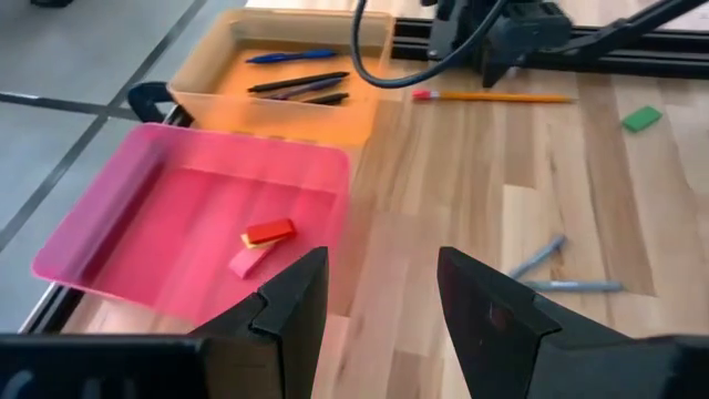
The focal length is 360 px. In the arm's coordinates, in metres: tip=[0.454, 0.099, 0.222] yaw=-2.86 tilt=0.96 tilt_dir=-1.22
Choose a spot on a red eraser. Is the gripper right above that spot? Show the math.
Red eraser: pixel (274, 231)
Where the gripper would land: (399, 384)
Error right in the image ≈ -0.116 m
Error up in the image ≈ 0.138 m
Image right, in the arm's axes = (cos(yaw), sin(yaw)) = (cos(-2.86), sin(-2.86)) = (-0.961, -0.278)
Image up, in the arm's axes = (-sin(yaw), cos(yaw)) = (0.278, -0.961)
Move = error right * image right + error up * image up = -0.116 * (-0.961, -0.278) + 0.138 * (0.278, -0.961) = (0.150, -0.100) m
New position = tip + move = (0.454, 0.099) + (0.150, -0.100) = (0.604, -0.001) m
Length of the move = sqrt(0.150^2 + (-0.100)^2) = 0.180 m
Lined up (within 0.02 m)? 0.180 >= 0.02, so no
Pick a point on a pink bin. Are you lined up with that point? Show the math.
Pink bin: pixel (144, 245)
Where the gripper would land: (399, 384)
Error right in the image ≈ -0.267 m
Error up in the image ≈ 0.138 m
Image right, in the arm's axes = (cos(yaw), sin(yaw)) = (cos(-2.86), sin(-2.86)) = (-0.961, -0.278)
Image up, in the arm's axes = (-sin(yaw), cos(yaw)) = (0.278, -0.961)
Move = error right * image right + error up * image up = -0.267 * (-0.961, -0.278) + 0.138 * (0.278, -0.961) = (0.295, -0.058) m
New position = tip + move = (0.454, 0.099) + (0.295, -0.058) = (0.749, 0.041) m
Length of the move = sqrt(0.295^2 + (-0.058)^2) = 0.301 m
Lined up (within 0.02 m)? 0.301 >= 0.02, so no
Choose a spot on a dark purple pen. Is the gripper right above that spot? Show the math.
Dark purple pen: pixel (326, 83)
Where the gripper would land: (399, 384)
Error right in the image ≈ -0.075 m
Error up in the image ≈ 0.373 m
Image right, in the arm's axes = (cos(yaw), sin(yaw)) = (cos(-2.86), sin(-2.86)) = (-0.961, -0.278)
Image up, in the arm's axes = (-sin(yaw), cos(yaw)) = (0.278, -0.961)
Move = error right * image right + error up * image up = -0.075 * (-0.961, -0.278) + 0.373 * (0.278, -0.961) = (0.176, -0.338) m
New position = tip + move = (0.454, 0.099) + (0.176, -0.338) = (0.630, -0.239) m
Length of the move = sqrt(0.176^2 + (-0.338)^2) = 0.381 m
Lined up (within 0.02 m)? 0.381 >= 0.02, so no
